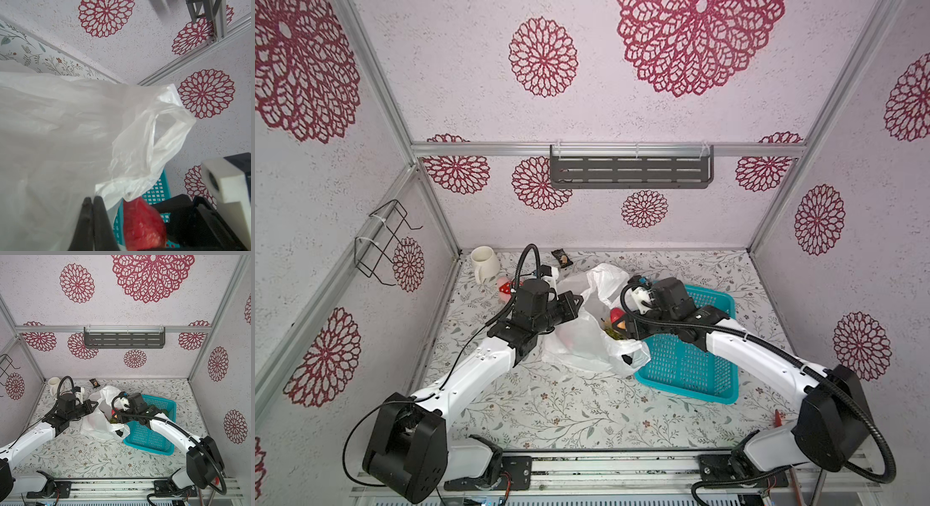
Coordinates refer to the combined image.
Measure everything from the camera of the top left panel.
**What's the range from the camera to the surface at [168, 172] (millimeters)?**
Maybe 771 mm.

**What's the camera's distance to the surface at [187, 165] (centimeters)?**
Close to 73.2 cm.

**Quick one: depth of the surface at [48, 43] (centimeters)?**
Roughly 39.0 cm.

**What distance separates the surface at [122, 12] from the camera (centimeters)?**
Its depth is about 43.3 cm.

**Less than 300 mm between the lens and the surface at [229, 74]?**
no

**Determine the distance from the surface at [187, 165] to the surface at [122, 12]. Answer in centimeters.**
Somewhere around 65.3 cm.

